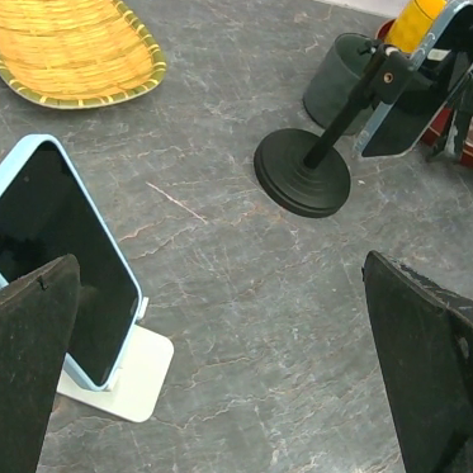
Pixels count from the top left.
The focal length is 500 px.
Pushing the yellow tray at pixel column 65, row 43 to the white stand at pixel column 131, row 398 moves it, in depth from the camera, closer
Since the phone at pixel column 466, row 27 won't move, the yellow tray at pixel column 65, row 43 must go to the right in the image to meet it.
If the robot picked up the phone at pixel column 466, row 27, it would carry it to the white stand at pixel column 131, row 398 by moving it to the left in the frame.
